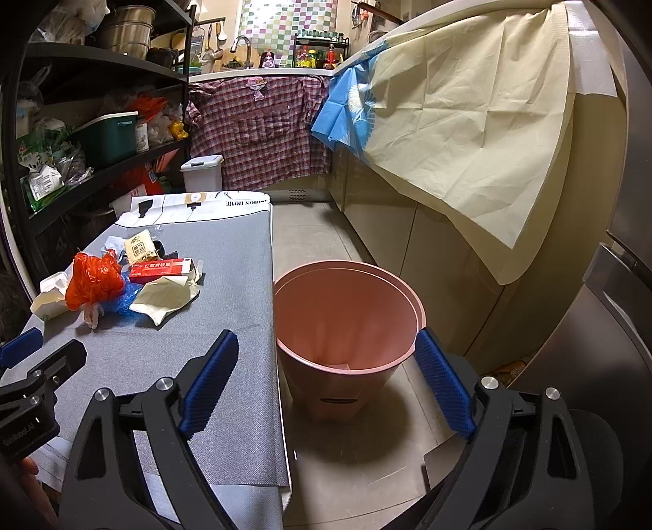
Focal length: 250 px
- distance camera to the point at (215, 237): 0.454 meters
- the pink bin at (346, 322) observed depth: 0.529 meters
- est. distance the pink bin at (346, 322) to the point at (444, 270): 0.231 meters
- straight-line distance the point at (215, 237) to the point at (263, 108): 1.047 meters
